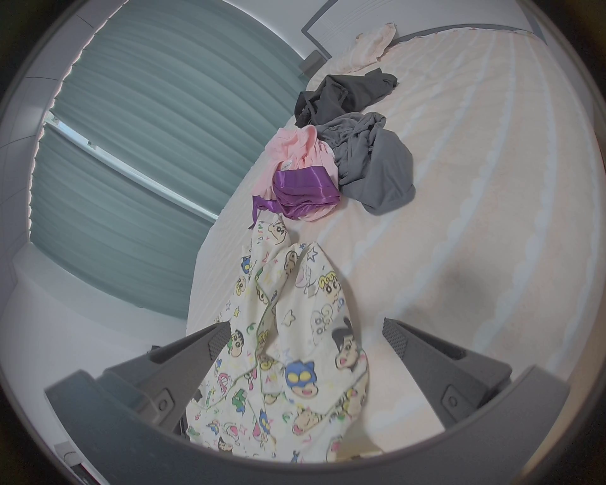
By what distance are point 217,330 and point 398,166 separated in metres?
0.24

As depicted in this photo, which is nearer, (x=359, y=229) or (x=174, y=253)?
(x=359, y=229)

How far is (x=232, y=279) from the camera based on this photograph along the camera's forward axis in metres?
0.45

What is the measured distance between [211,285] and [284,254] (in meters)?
0.50

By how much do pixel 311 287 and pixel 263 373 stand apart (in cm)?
14.8

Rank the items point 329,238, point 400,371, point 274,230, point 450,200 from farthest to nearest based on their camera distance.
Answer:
point 274,230 > point 329,238 > point 450,200 > point 400,371

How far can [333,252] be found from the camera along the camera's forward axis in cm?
22.6

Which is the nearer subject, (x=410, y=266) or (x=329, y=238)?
(x=410, y=266)

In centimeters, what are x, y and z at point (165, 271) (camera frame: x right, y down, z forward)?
(-160.2, 33.3, 154.0)

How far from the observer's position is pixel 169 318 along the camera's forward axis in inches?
66.88

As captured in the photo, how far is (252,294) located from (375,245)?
20.9 centimetres

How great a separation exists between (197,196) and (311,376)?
5.366ft

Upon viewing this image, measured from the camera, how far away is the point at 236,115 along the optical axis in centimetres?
113.2

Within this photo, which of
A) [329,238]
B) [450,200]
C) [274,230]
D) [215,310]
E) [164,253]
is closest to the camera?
[450,200]

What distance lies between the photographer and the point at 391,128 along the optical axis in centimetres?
24.3

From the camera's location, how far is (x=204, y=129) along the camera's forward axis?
108.1cm

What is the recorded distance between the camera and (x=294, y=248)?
0.848 ft

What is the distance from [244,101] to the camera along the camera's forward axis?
43.17 inches

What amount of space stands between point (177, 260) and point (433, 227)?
211.3cm

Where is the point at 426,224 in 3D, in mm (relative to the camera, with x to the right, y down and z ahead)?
(133, -19, 149)

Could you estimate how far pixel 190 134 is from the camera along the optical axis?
1.04m

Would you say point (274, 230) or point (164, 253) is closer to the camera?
point (274, 230)

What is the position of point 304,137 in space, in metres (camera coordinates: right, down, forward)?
(0.002, -0.178, 0.249)
